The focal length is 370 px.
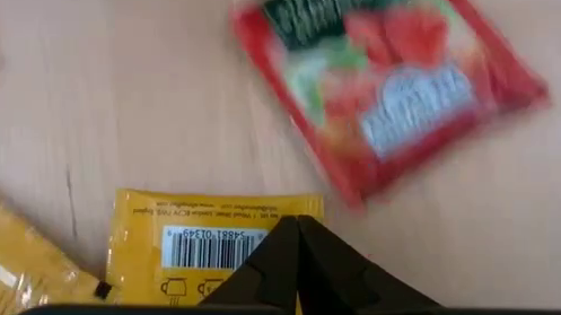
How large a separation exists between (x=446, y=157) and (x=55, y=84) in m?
0.13

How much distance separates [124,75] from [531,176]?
130 mm

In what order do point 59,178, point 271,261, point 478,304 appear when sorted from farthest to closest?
point 59,178 > point 478,304 > point 271,261

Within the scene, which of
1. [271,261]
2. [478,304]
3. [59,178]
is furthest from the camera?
[59,178]

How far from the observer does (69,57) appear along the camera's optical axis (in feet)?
0.42

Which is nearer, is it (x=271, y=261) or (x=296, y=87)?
(x=271, y=261)

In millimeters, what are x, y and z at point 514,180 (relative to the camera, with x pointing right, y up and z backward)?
(65, -6, -105)

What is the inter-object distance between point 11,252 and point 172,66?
80mm

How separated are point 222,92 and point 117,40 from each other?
44mm

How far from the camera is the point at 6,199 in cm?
12.1

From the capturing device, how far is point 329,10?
0.12 meters

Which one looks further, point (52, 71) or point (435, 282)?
point (52, 71)

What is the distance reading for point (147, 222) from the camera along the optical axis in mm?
111

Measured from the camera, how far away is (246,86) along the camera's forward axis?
11.9 centimetres

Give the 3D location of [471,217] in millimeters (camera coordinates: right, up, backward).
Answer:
(53, -17, -104)

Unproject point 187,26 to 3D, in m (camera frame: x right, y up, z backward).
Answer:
(-0.032, 0.045, -0.125)

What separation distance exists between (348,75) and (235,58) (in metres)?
0.04

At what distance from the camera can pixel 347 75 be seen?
11.5cm

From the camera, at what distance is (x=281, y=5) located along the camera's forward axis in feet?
0.40

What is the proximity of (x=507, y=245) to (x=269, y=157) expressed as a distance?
0.07m

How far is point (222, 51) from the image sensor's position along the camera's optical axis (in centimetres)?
12.2

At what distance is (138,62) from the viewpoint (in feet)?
0.41
